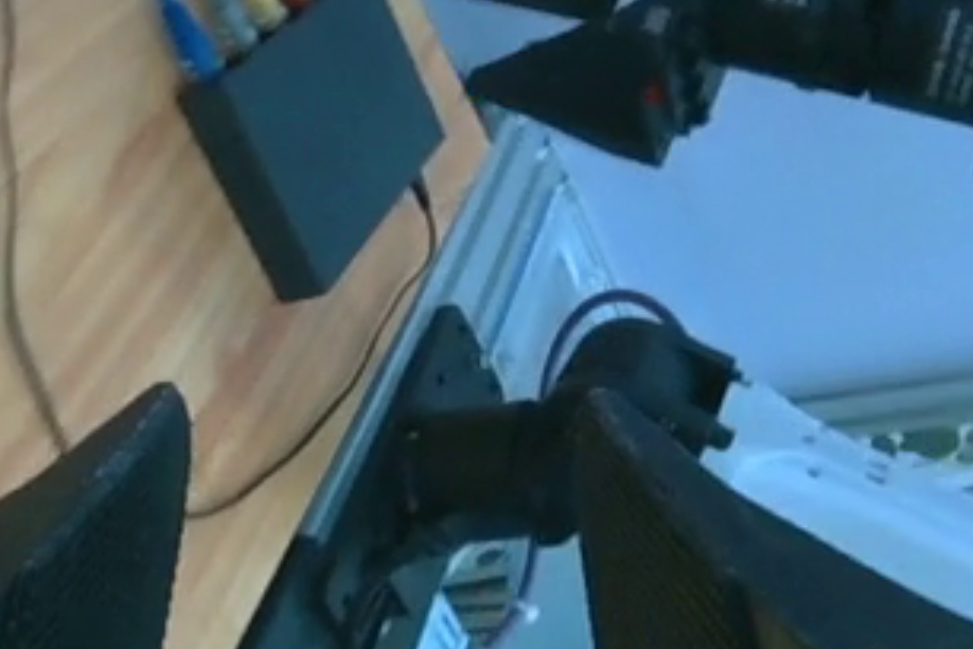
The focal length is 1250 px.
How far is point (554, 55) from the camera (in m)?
0.50
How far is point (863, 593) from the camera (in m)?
0.09
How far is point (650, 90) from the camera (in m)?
0.45
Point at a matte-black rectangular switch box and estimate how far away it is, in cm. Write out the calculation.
Position in the image: (319, 122)
Opposite edges: (274, 32), (373, 227)
Apparent size = √((373 − 274)² + (227 − 32)²) = 219 px
Actual size ≈ 9.8 cm
Depth = focal length × actual size / apparent size = 1250 × 9.8 / 219 = 55.9 cm
